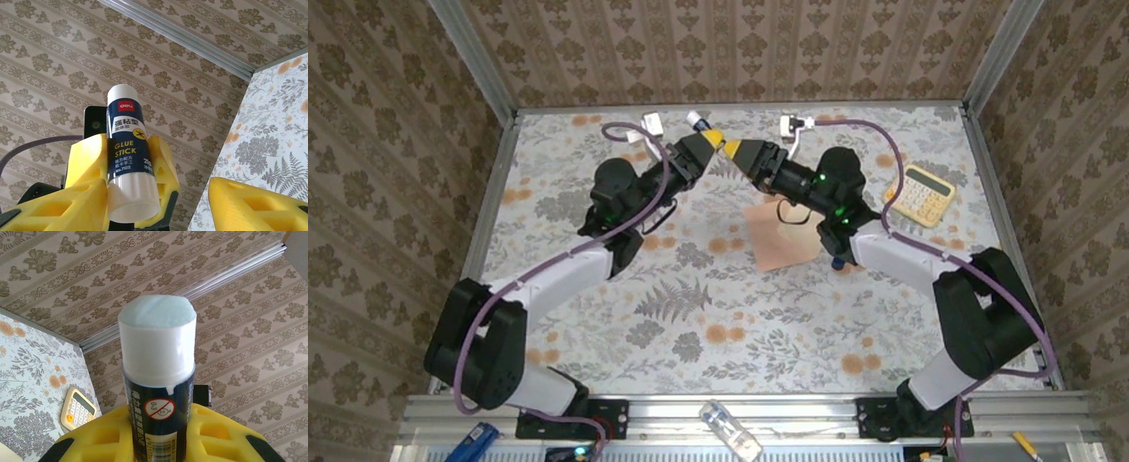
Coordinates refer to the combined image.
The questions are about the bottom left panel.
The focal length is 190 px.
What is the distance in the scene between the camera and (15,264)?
413mm

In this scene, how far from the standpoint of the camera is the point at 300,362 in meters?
0.669

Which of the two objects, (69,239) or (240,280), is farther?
(240,280)

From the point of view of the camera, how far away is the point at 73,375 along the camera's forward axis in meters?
0.637

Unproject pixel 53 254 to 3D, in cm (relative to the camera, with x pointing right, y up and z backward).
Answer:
(-23.7, 21.5, -43.0)

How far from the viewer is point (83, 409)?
1.826 ft

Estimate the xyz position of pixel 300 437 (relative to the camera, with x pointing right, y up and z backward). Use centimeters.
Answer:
(47.9, -30.0, -61.5)

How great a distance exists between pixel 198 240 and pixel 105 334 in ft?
1.687

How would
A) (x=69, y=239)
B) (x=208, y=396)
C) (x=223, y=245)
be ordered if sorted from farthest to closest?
(x=223, y=245), (x=69, y=239), (x=208, y=396)

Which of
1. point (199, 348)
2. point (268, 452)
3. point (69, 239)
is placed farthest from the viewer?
point (199, 348)

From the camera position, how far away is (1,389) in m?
0.369

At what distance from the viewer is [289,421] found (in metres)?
0.632

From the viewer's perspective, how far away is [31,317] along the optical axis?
1.883 feet

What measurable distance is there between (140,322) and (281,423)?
77.6cm

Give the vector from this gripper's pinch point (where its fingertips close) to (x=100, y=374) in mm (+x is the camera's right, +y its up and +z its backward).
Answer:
(-239, -86, -718)

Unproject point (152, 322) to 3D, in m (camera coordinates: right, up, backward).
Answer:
(-0.001, 0.007, -0.051)

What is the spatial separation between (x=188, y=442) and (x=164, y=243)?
1.879 ft

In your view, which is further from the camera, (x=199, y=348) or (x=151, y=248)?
(x=199, y=348)

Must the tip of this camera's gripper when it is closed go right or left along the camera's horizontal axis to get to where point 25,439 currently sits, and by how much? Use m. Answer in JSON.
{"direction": "left", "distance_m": 0.261}

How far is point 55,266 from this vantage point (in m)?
0.459

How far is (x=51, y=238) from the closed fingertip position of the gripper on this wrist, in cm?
46.4

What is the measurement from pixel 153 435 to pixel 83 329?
0.749 m

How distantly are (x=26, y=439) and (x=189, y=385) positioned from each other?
44.4cm

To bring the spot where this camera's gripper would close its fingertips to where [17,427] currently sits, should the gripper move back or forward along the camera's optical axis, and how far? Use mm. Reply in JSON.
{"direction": "forward", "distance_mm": 272}

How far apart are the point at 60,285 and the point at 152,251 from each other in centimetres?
27.9

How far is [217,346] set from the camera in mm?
745

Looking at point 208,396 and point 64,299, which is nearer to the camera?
point 208,396
